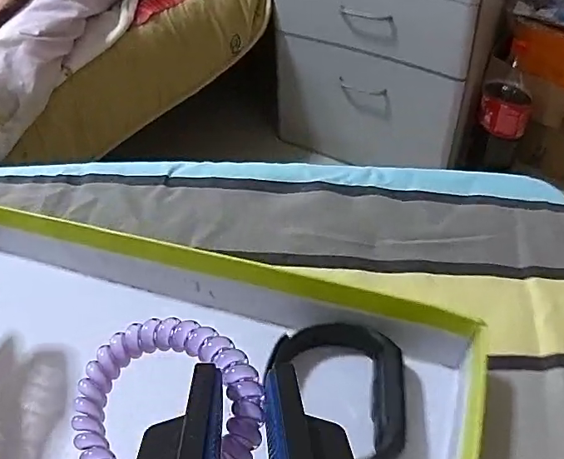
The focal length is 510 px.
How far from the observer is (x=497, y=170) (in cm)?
100.8

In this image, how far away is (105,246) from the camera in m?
0.223

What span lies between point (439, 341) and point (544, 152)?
0.994 meters

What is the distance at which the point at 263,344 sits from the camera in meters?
0.212

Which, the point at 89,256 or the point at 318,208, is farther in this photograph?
the point at 318,208

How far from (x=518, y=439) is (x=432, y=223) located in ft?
0.399

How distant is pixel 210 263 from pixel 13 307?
10.4 cm

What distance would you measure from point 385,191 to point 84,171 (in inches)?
7.04

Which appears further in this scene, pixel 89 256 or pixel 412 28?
pixel 412 28

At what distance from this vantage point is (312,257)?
249 mm

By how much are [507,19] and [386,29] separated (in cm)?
35.2

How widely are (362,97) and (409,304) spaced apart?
829 millimetres

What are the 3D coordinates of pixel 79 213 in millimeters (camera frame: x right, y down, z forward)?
(-113, -10, 271)

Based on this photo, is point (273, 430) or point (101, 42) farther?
point (101, 42)

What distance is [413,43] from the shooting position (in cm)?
82.9

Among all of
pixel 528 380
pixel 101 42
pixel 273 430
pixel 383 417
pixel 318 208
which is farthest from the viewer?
pixel 101 42

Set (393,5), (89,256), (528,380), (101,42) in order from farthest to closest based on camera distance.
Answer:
(393,5) > (101,42) > (89,256) > (528,380)

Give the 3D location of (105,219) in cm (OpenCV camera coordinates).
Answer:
(-9.6, -0.6, 26.7)

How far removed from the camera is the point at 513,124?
0.912m

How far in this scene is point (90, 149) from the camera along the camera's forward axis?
0.733m

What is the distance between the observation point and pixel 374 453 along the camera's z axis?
165mm

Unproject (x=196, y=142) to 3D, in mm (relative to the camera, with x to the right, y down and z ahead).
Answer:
(-191, -198, 1136)

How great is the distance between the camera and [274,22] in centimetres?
94.8
